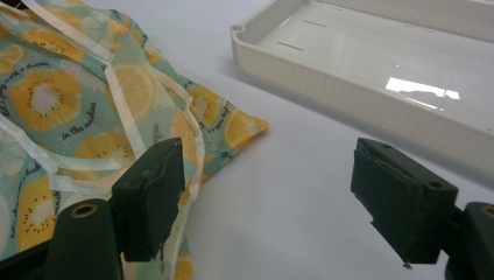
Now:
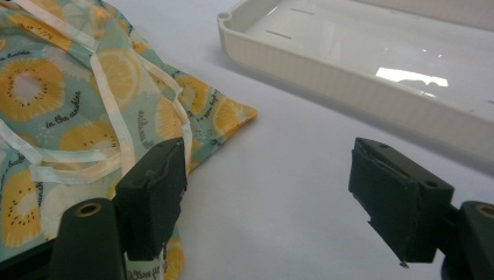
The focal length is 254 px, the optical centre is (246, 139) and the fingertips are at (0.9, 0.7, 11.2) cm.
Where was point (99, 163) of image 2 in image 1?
[114, 174]
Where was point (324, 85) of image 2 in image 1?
[334, 98]
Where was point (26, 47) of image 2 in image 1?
[45, 58]
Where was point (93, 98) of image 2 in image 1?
[108, 109]
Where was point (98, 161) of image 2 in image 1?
[113, 170]
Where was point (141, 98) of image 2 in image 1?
[156, 111]
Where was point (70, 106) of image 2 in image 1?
[85, 117]
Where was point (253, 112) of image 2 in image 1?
[264, 125]
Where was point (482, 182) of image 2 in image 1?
out of view
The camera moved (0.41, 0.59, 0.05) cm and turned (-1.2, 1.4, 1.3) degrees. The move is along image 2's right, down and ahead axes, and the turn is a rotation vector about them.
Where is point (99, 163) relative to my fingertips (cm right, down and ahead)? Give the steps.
In image 1: (114, 174)
Lens distortion: small
Without the rotation = (114, 174) rotated by (1.2, -1.4, -1.3) degrees = (107, 172)
Disparity in y = 172 − 163 = 9 px, too small to triangulate
Estimated depth ≈ 16.6 cm
Right of the camera = (x − centre x) × depth / focal length = (99 − 246) × 16.6 / 254 = -9.6 cm
Down from the camera = (y − centre y) × depth / focal length = (163 − 139) × 16.6 / 254 = 1.6 cm
Offset = (right, down, depth) − fingertips = (-9.6, 1.6, 16.6) − (0.9, 0.7, 11.2) = (-10.5, 0.9, 5.4) cm
Between the fingers? no
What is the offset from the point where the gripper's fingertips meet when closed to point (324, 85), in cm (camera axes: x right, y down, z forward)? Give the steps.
In image 1: (334, 98)
Lens distortion: small
Without the rotation = (334, 98) rotated by (1.2, -1.4, -1.3) degrees = (326, 91)
Disparity in y = 91 − 85 = 6 px, too small to triangulate
Estimated depth ≈ 23.1 cm
Right of the camera = (x − centre x) × depth / focal length = (324 − 246) × 23.1 / 254 = 7.1 cm
Down from the camera = (y − centre y) × depth / focal length = (85 − 139) × 23.1 / 254 = -4.9 cm
Offset = (right, down, depth) − fingertips = (7.1, -4.9, 23.1) − (0.9, 0.7, 11.2) = (6.2, -5.6, 11.9) cm
Between the fingers? no
